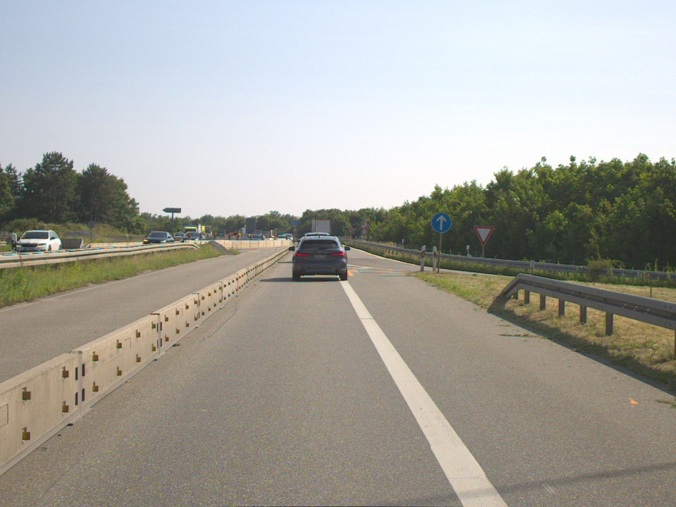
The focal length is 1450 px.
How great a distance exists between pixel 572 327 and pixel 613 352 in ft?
13.3

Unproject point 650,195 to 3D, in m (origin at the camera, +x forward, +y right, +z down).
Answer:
(69.12, 14.91, -2.76)

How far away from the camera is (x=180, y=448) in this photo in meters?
10.1

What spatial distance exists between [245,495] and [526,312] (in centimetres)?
1893

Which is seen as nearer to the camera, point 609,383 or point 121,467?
point 121,467

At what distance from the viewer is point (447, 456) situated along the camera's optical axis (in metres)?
9.89

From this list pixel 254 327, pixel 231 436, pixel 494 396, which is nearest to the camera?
pixel 231 436

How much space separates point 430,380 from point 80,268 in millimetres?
28542

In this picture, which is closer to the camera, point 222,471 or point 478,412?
point 222,471

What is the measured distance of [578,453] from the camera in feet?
33.3

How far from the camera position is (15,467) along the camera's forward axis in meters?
8.94

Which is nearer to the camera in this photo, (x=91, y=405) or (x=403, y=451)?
(x=403, y=451)

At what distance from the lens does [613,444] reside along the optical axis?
1062cm

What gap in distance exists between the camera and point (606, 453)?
10114 mm

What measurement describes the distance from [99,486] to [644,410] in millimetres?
5859

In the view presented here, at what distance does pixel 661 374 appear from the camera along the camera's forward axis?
15537mm

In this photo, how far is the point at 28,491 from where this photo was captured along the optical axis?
27.4ft

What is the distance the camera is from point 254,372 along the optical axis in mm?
15681

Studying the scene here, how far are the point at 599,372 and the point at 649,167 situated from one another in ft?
199

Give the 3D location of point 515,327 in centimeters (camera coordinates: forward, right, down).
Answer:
(2343, 287, 119)

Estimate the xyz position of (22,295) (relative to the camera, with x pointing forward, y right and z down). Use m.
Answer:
(31.08, -6.78, 0.88)

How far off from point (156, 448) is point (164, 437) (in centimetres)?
56

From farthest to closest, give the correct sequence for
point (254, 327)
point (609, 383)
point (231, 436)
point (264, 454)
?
1. point (254, 327)
2. point (609, 383)
3. point (231, 436)
4. point (264, 454)
